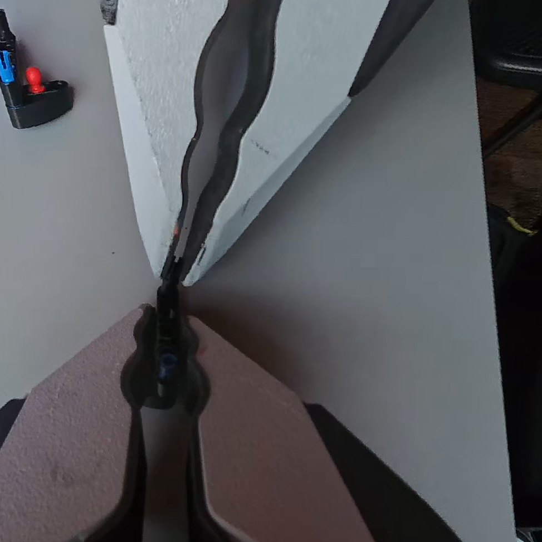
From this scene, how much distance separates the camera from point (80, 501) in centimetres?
6.2

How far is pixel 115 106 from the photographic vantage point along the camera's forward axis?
18.3cm

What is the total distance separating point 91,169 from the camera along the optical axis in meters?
0.169

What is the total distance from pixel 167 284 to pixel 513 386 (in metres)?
0.176

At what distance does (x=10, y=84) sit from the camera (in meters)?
0.153

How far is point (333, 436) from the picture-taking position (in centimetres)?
8.7

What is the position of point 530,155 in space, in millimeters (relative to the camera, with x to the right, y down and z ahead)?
(548, -231, 1250)

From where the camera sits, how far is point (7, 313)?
0.449ft

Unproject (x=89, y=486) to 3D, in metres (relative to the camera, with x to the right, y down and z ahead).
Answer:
(-0.030, 0.036, 0.065)

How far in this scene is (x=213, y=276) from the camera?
0.163 metres

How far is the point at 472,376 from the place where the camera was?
0.173m

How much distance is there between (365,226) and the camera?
18.8 centimetres

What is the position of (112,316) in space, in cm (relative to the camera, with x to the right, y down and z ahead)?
(-5.6, 1.6, 14.7)
